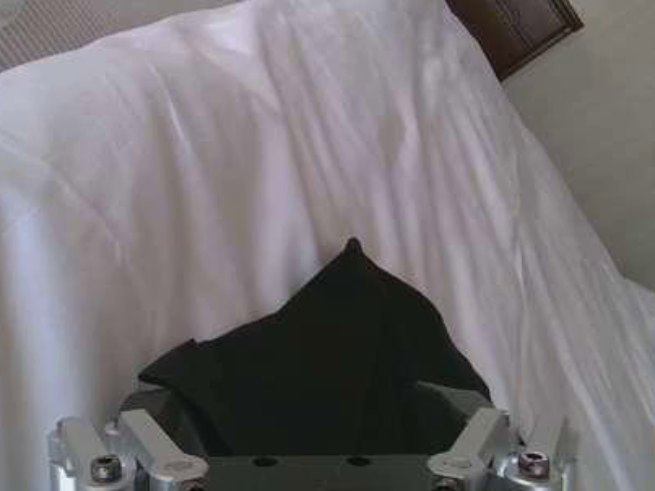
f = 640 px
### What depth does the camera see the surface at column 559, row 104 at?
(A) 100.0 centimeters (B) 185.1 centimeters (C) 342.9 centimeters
(C) 342.9 centimeters

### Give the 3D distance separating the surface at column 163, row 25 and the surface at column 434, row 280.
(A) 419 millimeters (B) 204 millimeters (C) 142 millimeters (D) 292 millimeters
(D) 292 millimeters

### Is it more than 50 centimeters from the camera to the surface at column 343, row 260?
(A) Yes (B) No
(B) No

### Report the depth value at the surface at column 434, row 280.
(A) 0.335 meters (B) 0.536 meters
(B) 0.536 meters

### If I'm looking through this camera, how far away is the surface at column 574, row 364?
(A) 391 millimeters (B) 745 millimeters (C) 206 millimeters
(B) 745 millimeters

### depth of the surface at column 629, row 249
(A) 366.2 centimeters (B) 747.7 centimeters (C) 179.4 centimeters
(A) 366.2 centimeters

